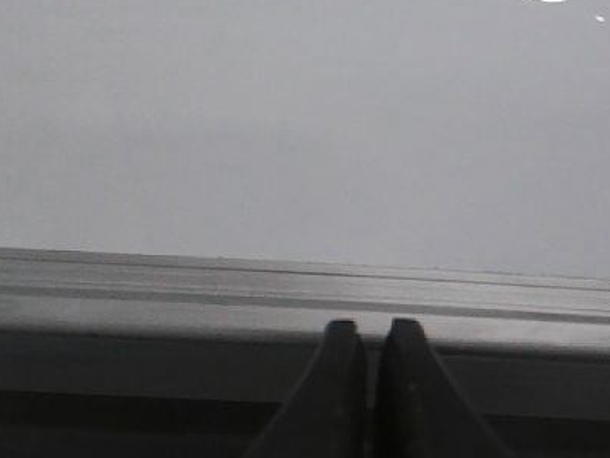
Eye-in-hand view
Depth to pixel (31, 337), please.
182 millimeters
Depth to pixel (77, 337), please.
181 millimeters
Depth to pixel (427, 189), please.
192 millimeters
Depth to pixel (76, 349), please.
183 millimeters
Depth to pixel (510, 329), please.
184 millimeters
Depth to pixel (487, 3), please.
194 millimeters
